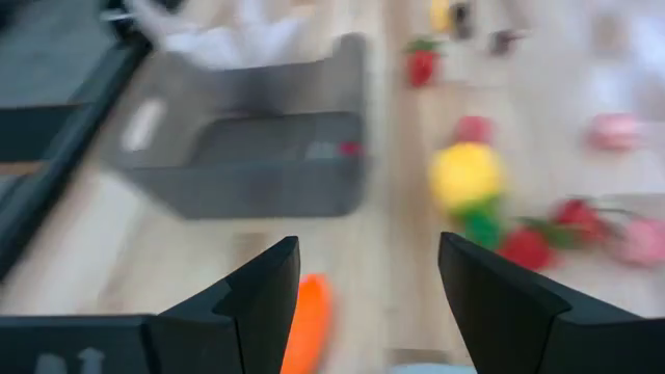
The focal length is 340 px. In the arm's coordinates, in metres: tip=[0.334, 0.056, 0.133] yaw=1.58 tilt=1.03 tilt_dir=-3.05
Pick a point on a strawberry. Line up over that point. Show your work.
Strawberry: at (525, 249)
Where the gripper would land: (382, 352)
Offset right in the image ≈ 0.100 m
Offset up in the image ≈ 0.054 m
Image right, in the arm's axes = (cos(yaw), sin(yaw)) = (cos(1.58), sin(1.58)) = (-0.009, 1.000)
Image up, in the arm's axes = (-sin(yaw), cos(yaw)) = (-1.000, -0.009)
Move = offset right · image right + offset up · image up = 0.100 · (-0.009, 1.000) + 0.054 · (-1.000, -0.009) = (-0.055, 0.100) m
Target = tip + move = (0.334, 0.056) + (-0.055, 0.100) = (0.279, 0.156) m
Distance to move = √((-0.055)² + 0.100²) = 0.114 m
Lined up to begin with (within 0.02 m)? 0.114 ≥ 0.02, so no
